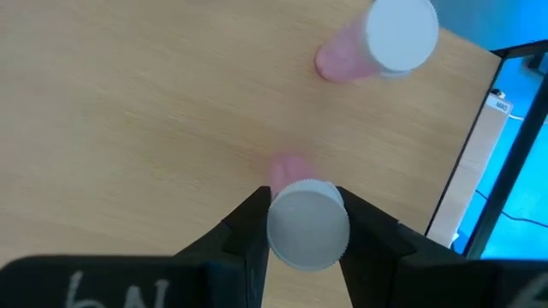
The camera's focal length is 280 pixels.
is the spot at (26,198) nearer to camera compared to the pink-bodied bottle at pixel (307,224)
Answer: No
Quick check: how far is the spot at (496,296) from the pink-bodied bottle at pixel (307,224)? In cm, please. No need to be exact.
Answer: 5 cm
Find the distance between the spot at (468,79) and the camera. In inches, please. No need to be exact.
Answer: 7 in
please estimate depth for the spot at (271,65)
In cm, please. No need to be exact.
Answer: 15 cm
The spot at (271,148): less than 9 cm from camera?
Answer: No
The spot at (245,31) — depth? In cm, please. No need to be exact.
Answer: 14 cm
